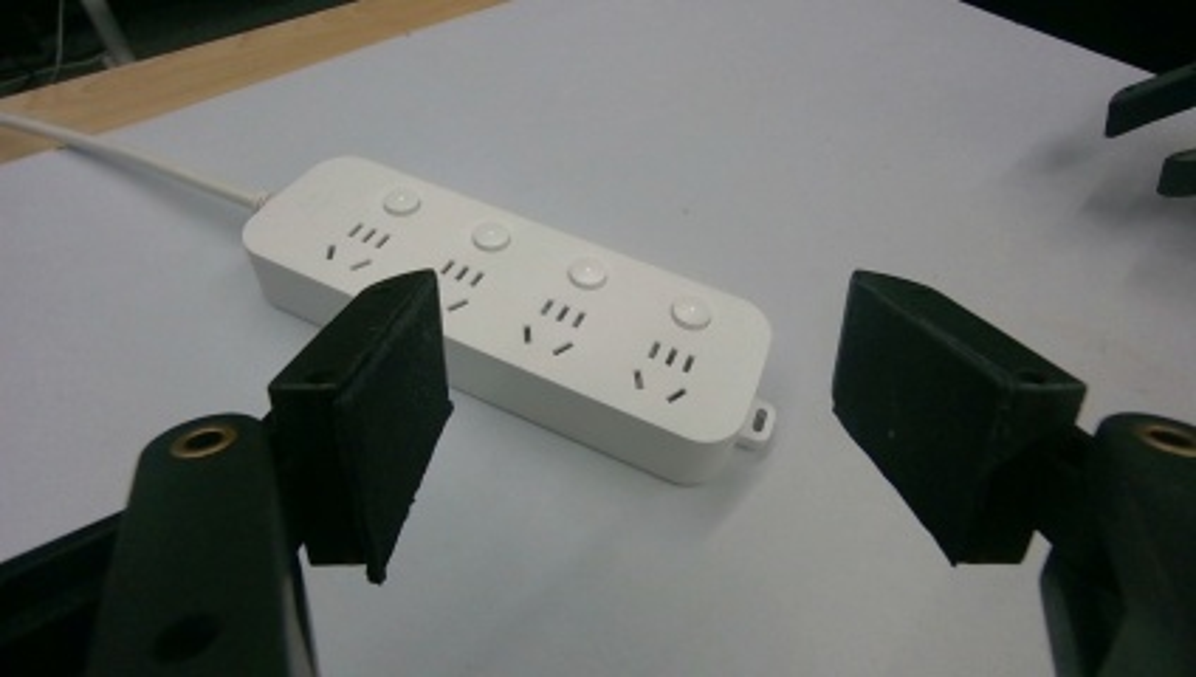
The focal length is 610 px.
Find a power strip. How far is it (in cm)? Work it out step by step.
Position in the image: (605, 345)
Endpoints: (251, 219), (774, 415)
Size in pixels = √((774 - 251)² + (415 - 219)²) = 559 px
Real size ≈ 21.8 cm
Distance from the camera = focal length · real size / size in pixels = 610 · 21.8 / 559 = 23.8 cm
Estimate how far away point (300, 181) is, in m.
0.257
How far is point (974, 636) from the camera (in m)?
0.195
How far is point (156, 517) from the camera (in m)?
0.060
